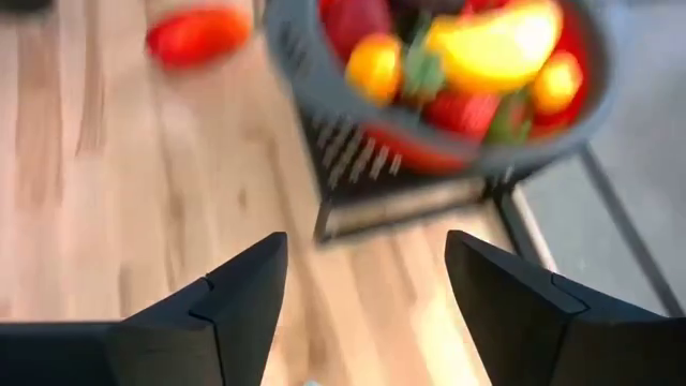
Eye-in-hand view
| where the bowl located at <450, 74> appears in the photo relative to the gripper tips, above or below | above |
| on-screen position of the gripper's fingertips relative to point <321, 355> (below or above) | above |
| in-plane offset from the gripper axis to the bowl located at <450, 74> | right by 48 mm / up by 49 mm |
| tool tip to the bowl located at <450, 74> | 123 mm |
